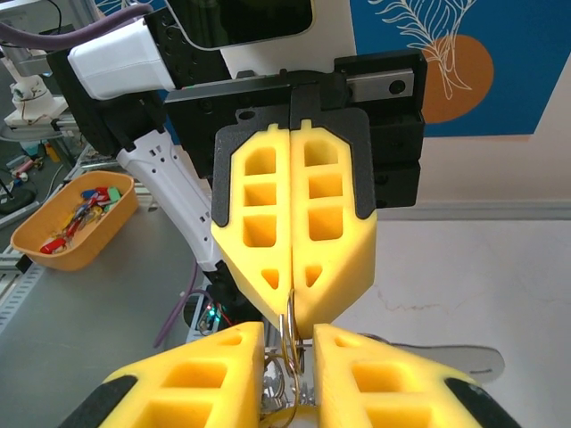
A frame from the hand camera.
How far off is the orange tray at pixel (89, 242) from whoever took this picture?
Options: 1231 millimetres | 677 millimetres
677 millimetres
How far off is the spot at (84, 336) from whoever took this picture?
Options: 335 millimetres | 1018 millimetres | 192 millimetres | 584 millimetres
584 millimetres
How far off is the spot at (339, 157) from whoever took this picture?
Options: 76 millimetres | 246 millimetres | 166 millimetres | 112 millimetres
112 millimetres
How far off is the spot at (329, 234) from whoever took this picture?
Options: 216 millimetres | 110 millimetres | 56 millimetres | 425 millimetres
110 millimetres
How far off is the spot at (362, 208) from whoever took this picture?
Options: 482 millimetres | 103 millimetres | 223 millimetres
103 millimetres
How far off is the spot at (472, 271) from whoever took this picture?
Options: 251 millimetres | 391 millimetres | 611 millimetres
611 millimetres
